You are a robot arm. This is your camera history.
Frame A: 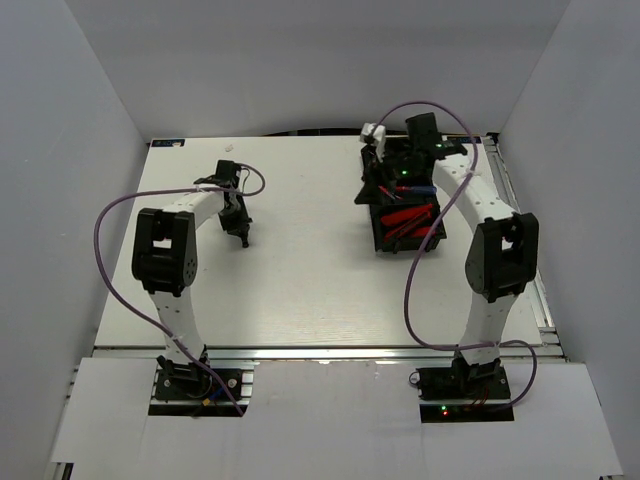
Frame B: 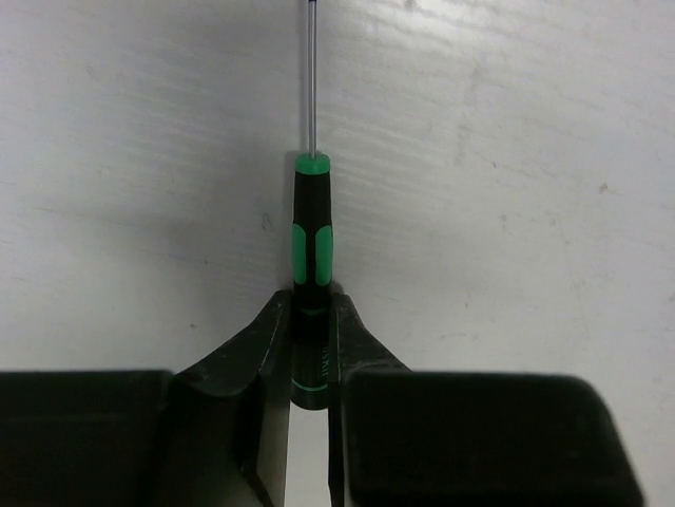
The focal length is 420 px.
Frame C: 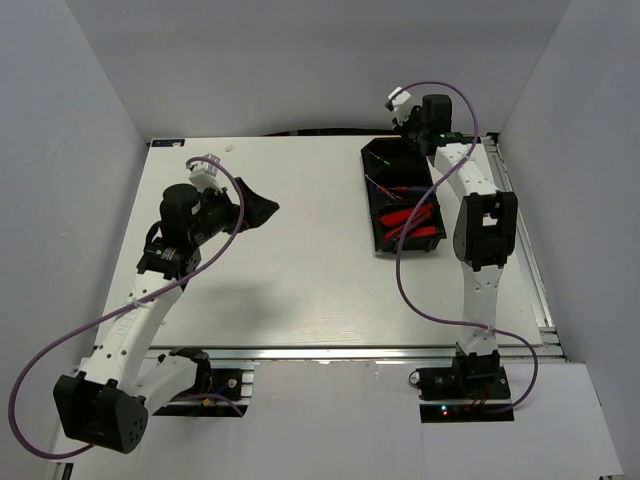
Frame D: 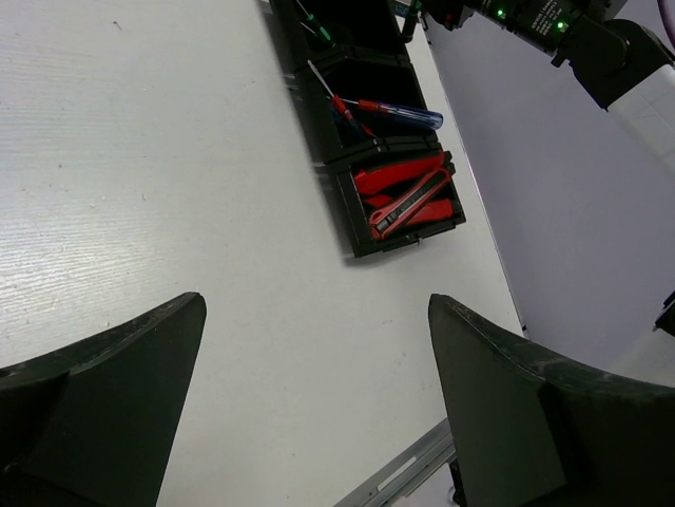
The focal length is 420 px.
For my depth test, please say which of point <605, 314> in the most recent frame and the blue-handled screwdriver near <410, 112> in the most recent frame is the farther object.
point <605, 314> in the most recent frame
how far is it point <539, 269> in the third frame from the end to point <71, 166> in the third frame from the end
6.3 in
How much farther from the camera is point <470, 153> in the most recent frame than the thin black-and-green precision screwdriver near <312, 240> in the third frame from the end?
28.8 in
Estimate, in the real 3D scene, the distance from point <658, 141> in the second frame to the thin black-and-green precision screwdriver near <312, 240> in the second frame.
4.5 in
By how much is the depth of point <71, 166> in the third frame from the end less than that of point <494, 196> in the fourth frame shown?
28.3 in
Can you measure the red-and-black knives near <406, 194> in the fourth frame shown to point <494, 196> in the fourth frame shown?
15.2 in
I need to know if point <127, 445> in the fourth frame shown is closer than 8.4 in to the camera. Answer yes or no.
yes
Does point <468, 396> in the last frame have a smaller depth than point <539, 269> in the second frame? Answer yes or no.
yes
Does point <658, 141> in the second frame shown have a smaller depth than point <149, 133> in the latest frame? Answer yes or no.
yes
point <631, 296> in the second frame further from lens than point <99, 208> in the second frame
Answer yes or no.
yes
